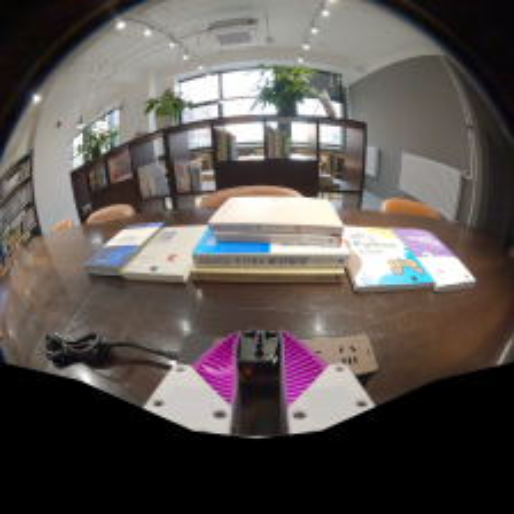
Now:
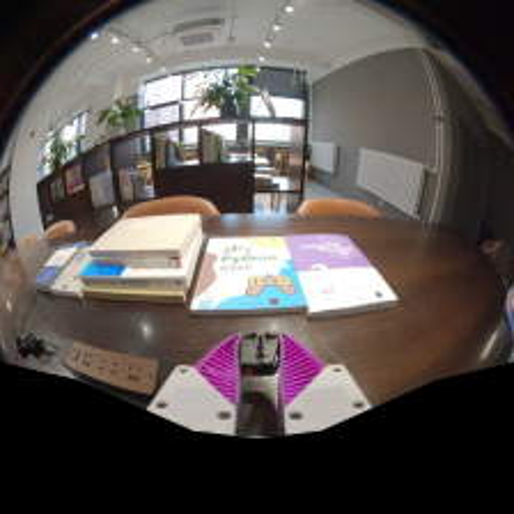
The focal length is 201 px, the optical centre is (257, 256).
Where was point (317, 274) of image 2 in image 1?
[429, 259]
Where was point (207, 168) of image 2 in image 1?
[273, 164]
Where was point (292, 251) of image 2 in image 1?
[402, 241]
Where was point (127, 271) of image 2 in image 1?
[275, 248]
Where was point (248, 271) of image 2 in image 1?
[383, 255]
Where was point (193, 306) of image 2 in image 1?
[358, 283]
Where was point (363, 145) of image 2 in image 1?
[404, 150]
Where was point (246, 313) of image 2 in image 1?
[399, 289]
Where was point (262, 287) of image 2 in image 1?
[401, 268]
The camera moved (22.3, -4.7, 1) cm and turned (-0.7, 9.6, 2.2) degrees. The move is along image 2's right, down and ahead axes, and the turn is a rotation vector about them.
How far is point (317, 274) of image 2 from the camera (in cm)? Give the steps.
Same point in image 1: (429, 259)
Lens distortion: too large to triangulate
Depth by eye ~ 39.5 cm
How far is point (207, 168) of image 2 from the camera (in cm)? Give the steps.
Same point in image 1: (273, 164)
Lens distortion: too large to triangulate
Depth by eye ~ 132.6 cm
